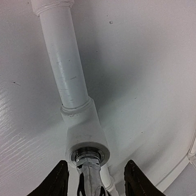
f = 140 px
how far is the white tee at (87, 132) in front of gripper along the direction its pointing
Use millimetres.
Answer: 28 millimetres more.
